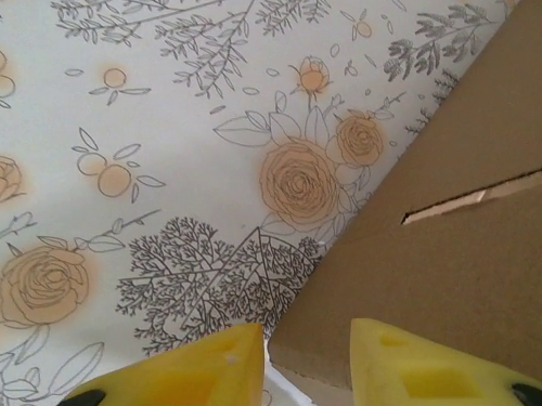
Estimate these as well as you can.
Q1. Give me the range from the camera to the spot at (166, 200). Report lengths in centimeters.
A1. 17.0cm from the camera.

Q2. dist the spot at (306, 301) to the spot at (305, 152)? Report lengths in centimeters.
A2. 6.9cm or so.

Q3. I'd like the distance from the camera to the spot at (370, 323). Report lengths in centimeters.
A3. About 8.7cm.

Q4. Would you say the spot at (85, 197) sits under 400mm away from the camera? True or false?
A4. True.

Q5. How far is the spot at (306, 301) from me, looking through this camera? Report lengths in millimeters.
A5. I'd estimate 167mm.

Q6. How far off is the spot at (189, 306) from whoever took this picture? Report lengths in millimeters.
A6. Approximately 165mm.

